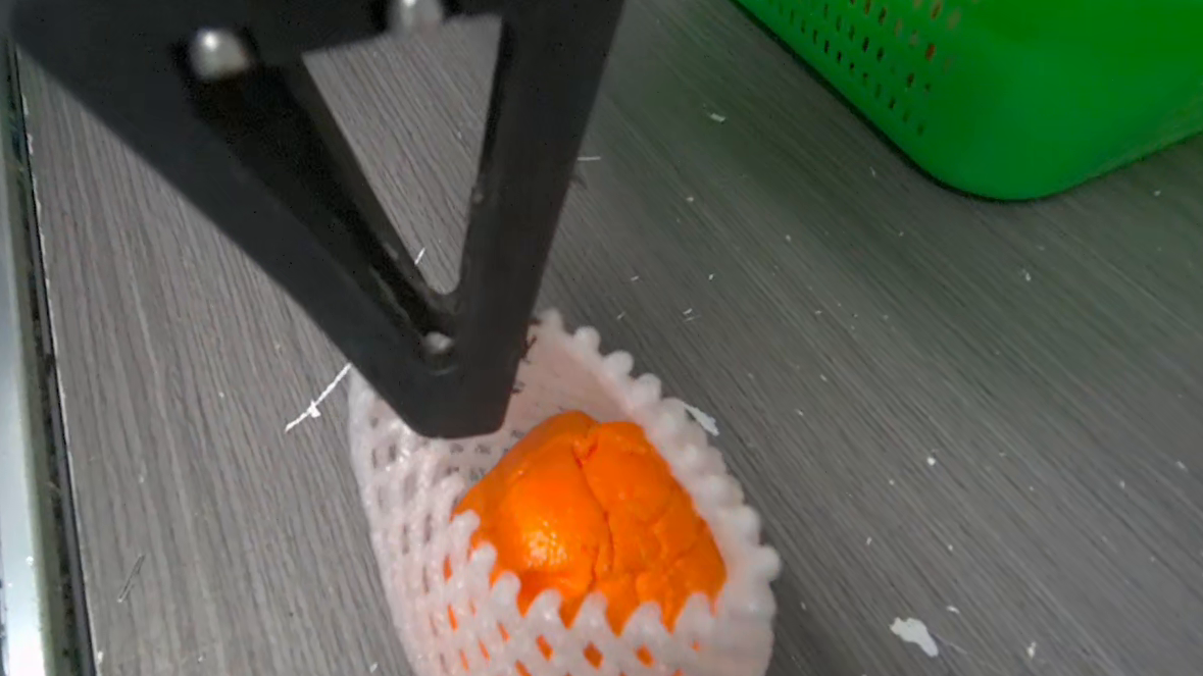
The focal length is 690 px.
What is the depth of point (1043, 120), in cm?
20.5
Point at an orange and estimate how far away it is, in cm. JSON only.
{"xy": [589, 513], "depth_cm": 12.1}
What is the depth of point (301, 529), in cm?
19.3
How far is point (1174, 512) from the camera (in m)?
0.183
